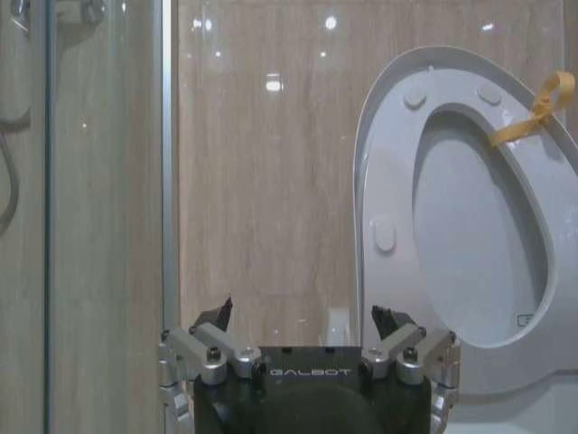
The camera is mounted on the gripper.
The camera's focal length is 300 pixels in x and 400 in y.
- Camera-to-point at (303,110) range? Report lengths in cm. A rough figure will do. Format: JSON
- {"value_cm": 72}
- Is the point at (157,202) nearer to the camera than the point at (407,114), or the other way round? Format: JSON
- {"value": "point at (407,114)"}
- Q: distance between the point at (500,172) and the point at (413,89)? Report lengths in cm. A rough figure will do. Format: JSON
- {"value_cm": 19}
- does the point at (284,143) sit further than 40 cm away from the lens
Format: JSON
- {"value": true}
- Give me the range from the camera to the point at (500,172). Report lengths in cm. A rough figure will do. Format: JSON
- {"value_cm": 52}
- quick q: the point at (538,201) under 20 cm from the cam? Format: JSON
- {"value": false}
- So how far is the point at (303,110) from the point at (407,114)? Report lengths in cm. A rough figure will do. Format: JSON
- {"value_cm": 28}
